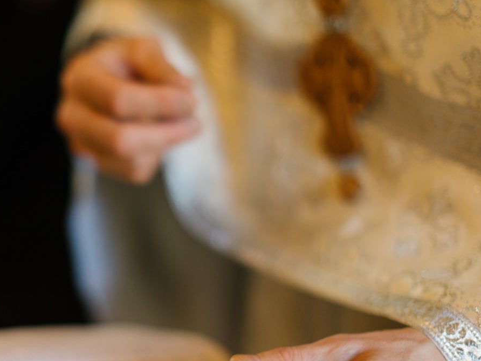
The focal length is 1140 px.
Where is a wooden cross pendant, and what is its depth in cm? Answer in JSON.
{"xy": [338, 94], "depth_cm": 69.1}
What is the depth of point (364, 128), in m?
0.69
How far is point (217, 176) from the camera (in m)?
0.81
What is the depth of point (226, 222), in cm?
79.5
